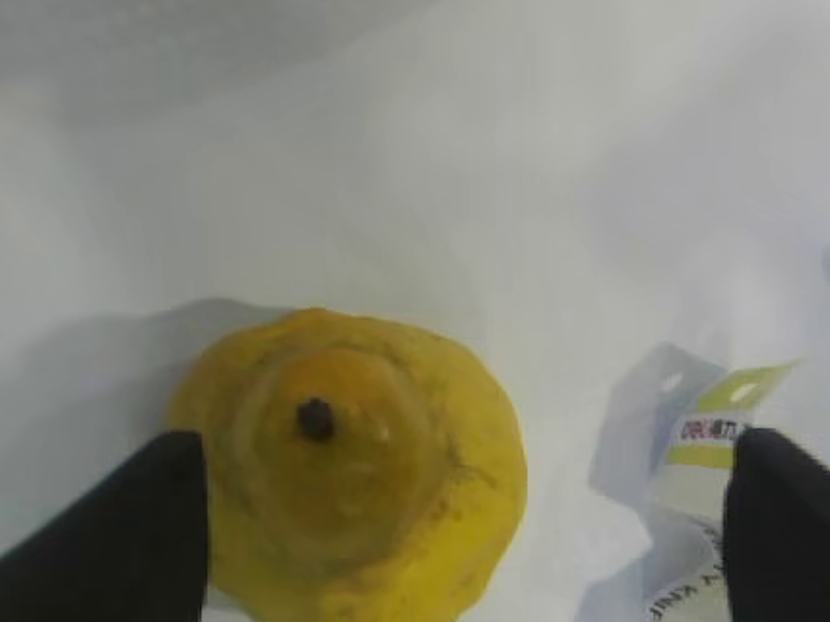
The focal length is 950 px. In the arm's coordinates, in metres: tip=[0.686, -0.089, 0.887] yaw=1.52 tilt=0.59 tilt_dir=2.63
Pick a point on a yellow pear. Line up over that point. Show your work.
Yellow pear: pixel (365, 448)
Spot straight below the gripper: (407, 476)
Offset right in the image ≈ -0.007 m
Offset up in the image ≈ 0.004 m
Image right, in the arm's axes = (cos(yaw), sin(yaw)) = (cos(1.52), sin(1.52)) = (0.051, 0.999)
Image up, in the arm's axes = (-sin(yaw), cos(yaw)) = (-0.999, 0.051)
Move = offset right * image right + offset up * image up = -0.007 * (0.051, 0.999) + 0.004 * (-0.999, 0.051) = (-0.004, -0.007) m
Target = tip + move = (0.686, -0.089) + (-0.004, -0.007) = (0.682, -0.096) m
Length of the move = sqrt((-0.004)^2 + (-0.007)^2) = 0.008 m
Lined up to begin with (within 0.02 m)? 0.008 < 0.02, so yes
